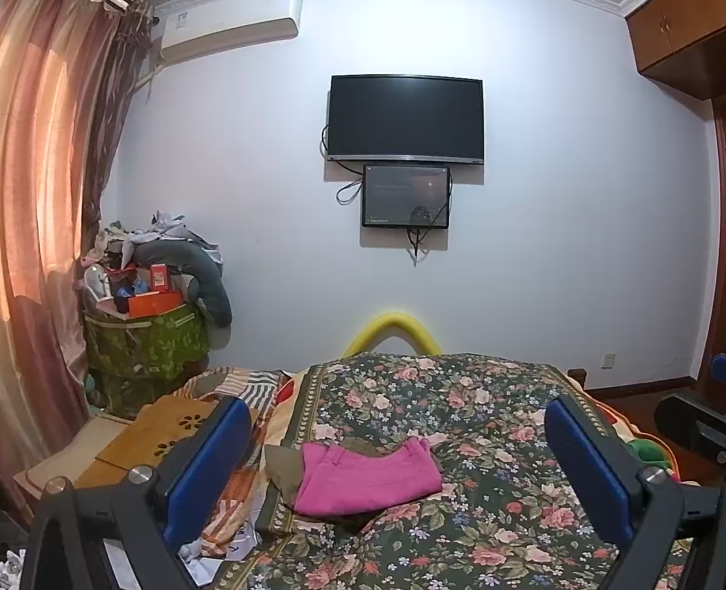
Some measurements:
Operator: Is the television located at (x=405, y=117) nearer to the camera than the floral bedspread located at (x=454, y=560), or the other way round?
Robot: The floral bedspread.
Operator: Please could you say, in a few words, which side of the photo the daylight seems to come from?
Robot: The left, through the curtains
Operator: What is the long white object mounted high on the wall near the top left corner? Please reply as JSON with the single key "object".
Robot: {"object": "air conditioner"}
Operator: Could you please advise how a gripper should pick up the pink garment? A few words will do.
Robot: Pinch the fabric gently and lift slowly
